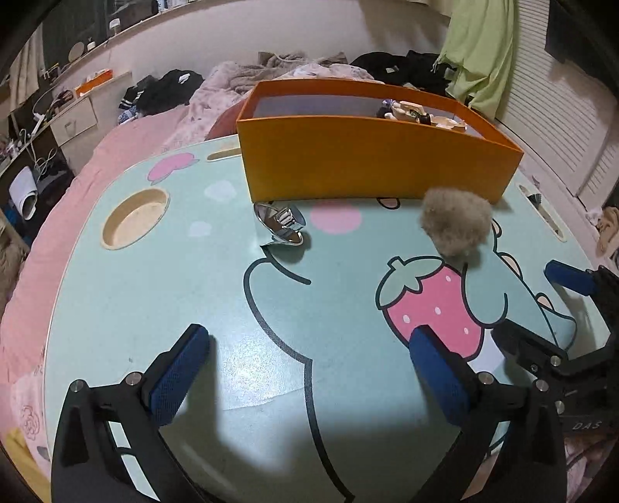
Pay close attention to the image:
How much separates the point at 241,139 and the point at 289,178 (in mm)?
44

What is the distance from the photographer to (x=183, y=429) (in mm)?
82

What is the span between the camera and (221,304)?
0.124 meters

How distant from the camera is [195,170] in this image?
8.22 inches

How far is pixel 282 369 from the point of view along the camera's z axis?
10.4cm

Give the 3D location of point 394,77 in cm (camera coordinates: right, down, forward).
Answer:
(42.5, -89.2, 86.2)

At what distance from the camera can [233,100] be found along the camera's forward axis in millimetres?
666

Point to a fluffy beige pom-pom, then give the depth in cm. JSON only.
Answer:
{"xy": [455, 221], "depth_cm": 12.0}

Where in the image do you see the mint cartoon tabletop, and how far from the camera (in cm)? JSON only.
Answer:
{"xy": [155, 294], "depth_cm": 12.7}

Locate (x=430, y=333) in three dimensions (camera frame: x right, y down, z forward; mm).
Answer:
(57, 34, 96)

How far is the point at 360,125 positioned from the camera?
0.410 feet

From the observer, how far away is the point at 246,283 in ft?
0.434

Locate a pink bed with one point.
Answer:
(58,232)

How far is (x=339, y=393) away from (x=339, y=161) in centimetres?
13.6

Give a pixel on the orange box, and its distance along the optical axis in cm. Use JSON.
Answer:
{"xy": [371, 166], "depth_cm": 15.2}

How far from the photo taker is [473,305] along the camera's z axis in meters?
0.121

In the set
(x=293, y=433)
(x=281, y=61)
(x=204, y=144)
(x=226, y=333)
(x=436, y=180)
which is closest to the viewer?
(x=293, y=433)

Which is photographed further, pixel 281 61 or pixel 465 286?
pixel 281 61

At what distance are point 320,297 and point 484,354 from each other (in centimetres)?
10.4

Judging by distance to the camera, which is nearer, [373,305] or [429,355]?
[429,355]

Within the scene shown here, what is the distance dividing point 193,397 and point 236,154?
21.8 cm
